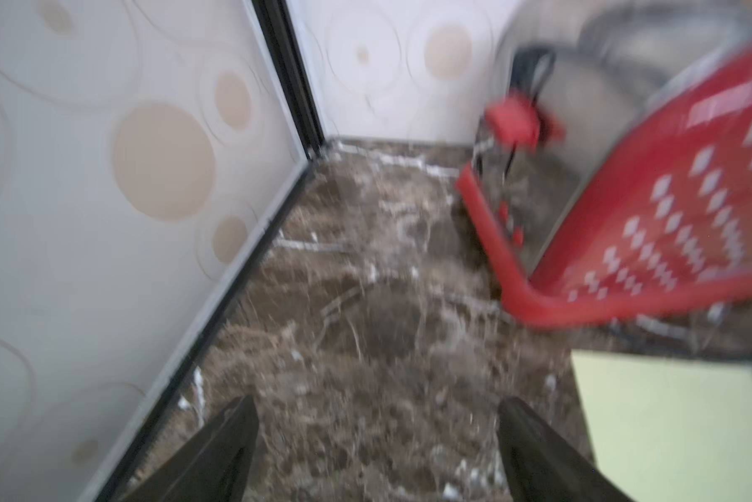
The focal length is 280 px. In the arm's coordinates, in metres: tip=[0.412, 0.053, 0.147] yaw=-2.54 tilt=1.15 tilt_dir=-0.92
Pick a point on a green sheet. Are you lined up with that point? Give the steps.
Green sheet: pixel (684, 421)
Spot straight below the gripper: (395, 453)
Error right in the picture ≈ 0.198 m
Error up in the picture ≈ 0.015 m
Picture right, in the arm's axes = (cos(yaw), sin(yaw)) = (cos(-2.54), sin(-2.54)) = (-0.824, -0.566)
Picture up, in the arm's axes = (-sin(yaw), cos(yaw)) = (0.566, -0.824)
Move = error right × picture right + error up × picture up = 0.198 × (-0.824, -0.566) + 0.015 × (0.566, -0.824) = (-0.155, -0.124) m
New position = tip + move = (0.412, 0.053) + (-0.155, -0.124) = (0.257, -0.071) m
Distance to move = √((-0.155)² + (-0.124)²) = 0.198 m
Lined up (within 0.02 m)? 0.198 ≥ 0.02, so no
